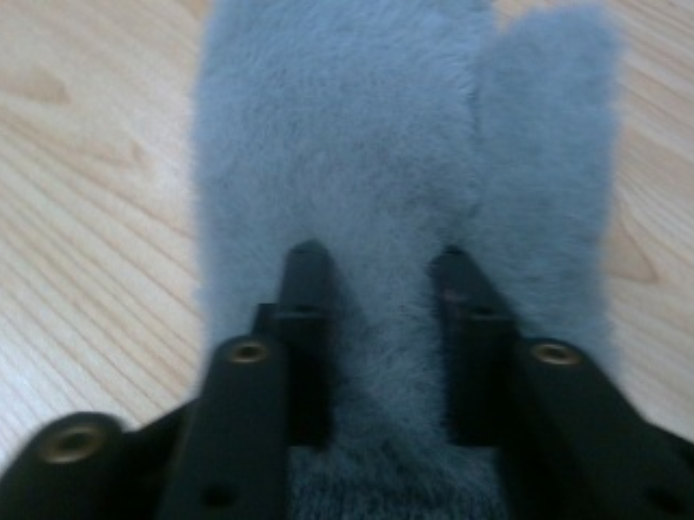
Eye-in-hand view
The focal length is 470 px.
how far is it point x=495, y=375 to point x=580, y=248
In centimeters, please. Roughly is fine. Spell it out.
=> Four centimetres.
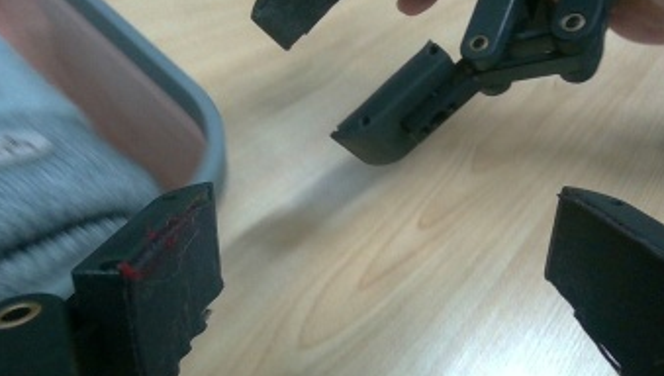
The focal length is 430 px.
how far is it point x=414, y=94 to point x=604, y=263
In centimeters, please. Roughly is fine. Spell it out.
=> Seven centimetres.
